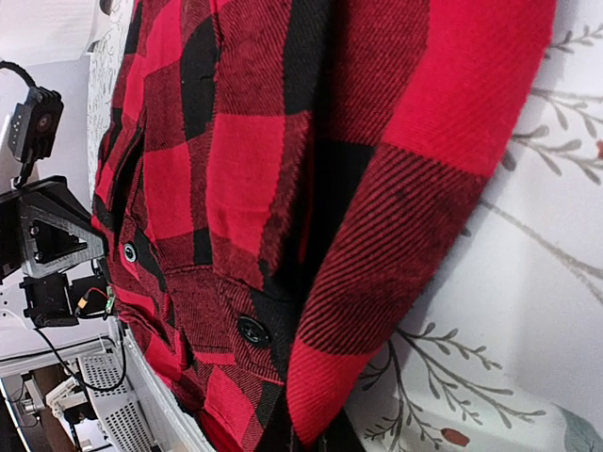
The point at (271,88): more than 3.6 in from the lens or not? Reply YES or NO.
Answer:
NO
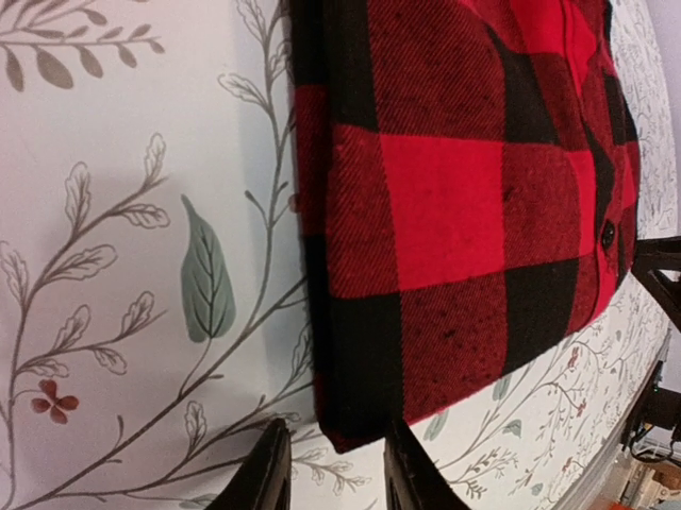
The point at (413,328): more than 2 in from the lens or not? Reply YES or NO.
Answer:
YES
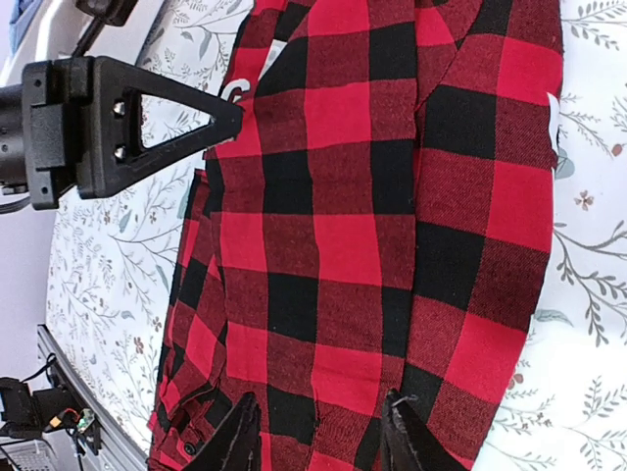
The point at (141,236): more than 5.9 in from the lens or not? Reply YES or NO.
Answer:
YES
